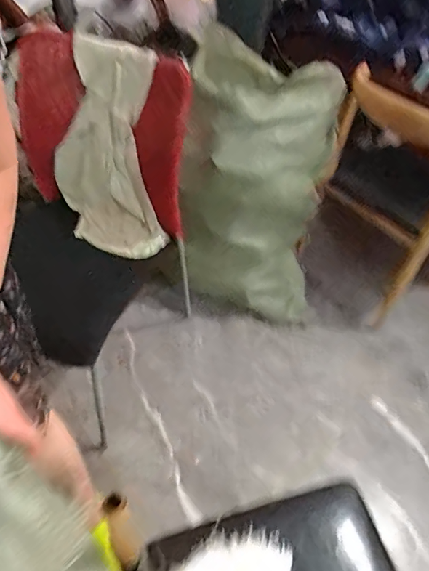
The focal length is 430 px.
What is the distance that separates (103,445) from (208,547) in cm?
71.3

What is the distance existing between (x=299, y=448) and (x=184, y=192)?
83.8 cm

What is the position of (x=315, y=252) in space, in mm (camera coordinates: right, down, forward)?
(411, -135, 1741)

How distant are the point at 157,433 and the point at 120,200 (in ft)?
2.251

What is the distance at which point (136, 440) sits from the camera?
1276 mm

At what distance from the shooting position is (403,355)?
1565 mm

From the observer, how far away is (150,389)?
1.375m

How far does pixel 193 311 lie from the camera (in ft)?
5.127

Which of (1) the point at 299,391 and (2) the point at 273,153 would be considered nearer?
(2) the point at 273,153

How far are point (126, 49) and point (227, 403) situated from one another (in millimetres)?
1030

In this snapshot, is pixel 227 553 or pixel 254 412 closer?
pixel 227 553

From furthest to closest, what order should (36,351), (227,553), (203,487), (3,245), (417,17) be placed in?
(417,17)
(203,487)
(36,351)
(227,553)
(3,245)

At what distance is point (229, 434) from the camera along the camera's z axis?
1.325 metres

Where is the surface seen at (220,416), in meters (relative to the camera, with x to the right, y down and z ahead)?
(0.019, 0.403, 1.312)

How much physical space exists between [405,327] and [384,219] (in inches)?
17.75

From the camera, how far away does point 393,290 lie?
5.231 ft

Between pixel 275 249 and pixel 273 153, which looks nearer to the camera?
pixel 273 153

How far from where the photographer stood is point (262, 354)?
4.994 ft

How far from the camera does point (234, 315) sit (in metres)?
1.598

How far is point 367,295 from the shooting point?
5.397 ft

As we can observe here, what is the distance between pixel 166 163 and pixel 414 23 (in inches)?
46.53

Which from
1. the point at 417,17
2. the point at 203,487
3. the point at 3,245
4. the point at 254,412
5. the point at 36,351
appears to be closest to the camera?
the point at 3,245

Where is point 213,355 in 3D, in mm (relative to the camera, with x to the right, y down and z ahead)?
(-4, 248, 1507)
